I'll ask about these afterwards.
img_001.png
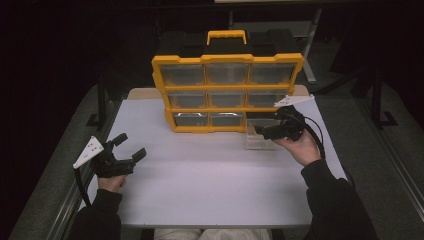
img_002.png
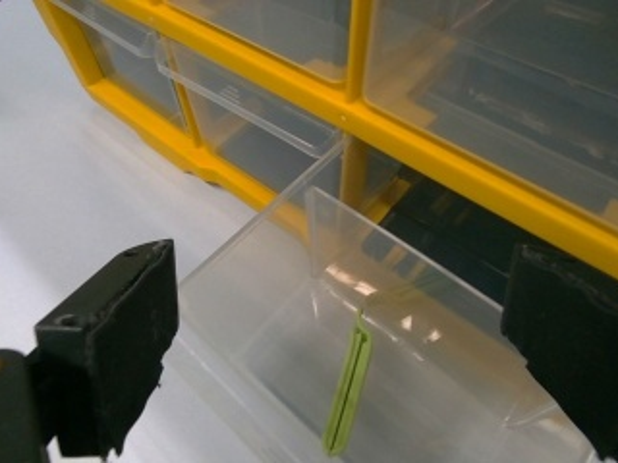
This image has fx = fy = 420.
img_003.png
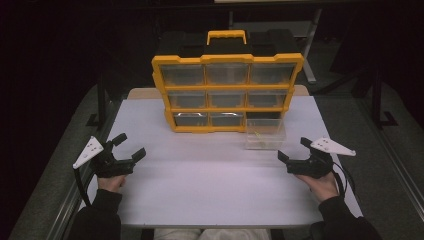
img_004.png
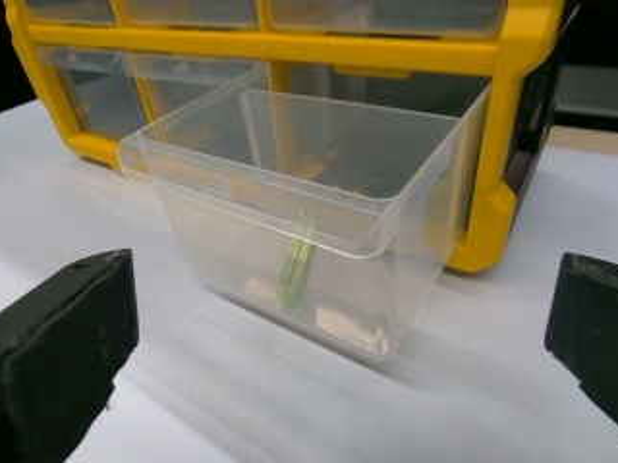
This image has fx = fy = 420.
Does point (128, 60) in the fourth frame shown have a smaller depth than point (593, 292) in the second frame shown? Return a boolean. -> False
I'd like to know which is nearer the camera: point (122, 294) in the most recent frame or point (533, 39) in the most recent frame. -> point (122, 294) in the most recent frame
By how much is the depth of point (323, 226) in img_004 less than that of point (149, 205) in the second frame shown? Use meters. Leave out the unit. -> 0.163
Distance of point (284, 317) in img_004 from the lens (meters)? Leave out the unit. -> 0.202
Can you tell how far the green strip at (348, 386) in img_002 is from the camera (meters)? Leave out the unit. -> 0.202
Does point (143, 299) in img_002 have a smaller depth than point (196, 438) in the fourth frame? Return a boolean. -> True
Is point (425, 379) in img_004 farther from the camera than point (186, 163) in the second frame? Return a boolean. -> False
